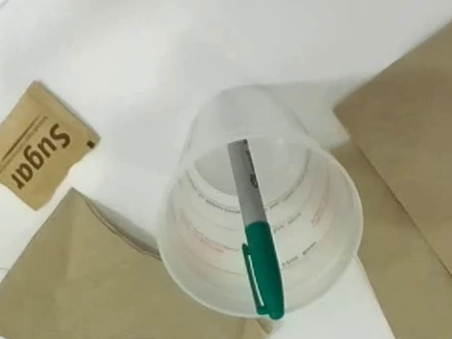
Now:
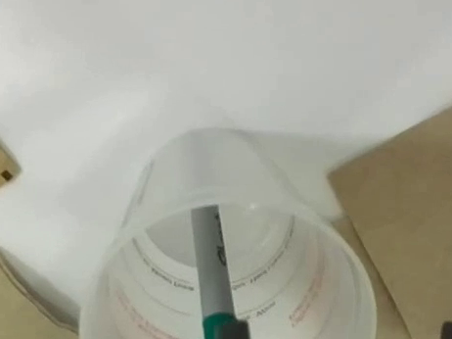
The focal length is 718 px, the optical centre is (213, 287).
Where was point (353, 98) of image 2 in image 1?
[344, 47]
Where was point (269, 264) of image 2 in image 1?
[295, 185]
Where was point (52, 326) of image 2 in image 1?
[138, 254]
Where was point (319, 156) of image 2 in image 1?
[325, 95]
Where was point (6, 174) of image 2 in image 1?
[90, 143]
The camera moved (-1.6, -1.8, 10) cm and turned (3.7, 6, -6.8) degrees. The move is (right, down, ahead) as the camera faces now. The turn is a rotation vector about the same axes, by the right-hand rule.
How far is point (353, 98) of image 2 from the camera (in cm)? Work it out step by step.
Same point in image 1: (344, 47)
Lens distortion: small
Corrected for the turn = (344, 47) rotated by (-3.7, -6, 6.8) degrees = (290, 113)
Parallax in x = 290 - 353 = -63 px
Pixels from centre = 290 - 213 = 77 px
Depth = (focal length * move right - pixels from centre * move ahead) / parallax = (718 * (-1.6) - 77 * 10) / (-63) = (-1148.8 - 770) / (-63) = -1918.8 / (-63) = 30.5 cm
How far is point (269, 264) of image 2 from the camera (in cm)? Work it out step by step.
Same point in image 1: (295, 185)
Lens distortion: small
Corrected for the turn = (295, 185) rotated by (-3.7, -6, 6.8) degrees = (228, 238)
Parallax in x = 228 - 269 = -41 px
Pixels from centre = 228 - 213 = 15 px
Depth = (focal length * move right - pixels from centre * move ahead) / parallax = (718 * (-1.6) - 15 * 10) / (-41) = (-1148.8 - 150) / (-41) = -1298.8 / (-41) = 31.7 cm
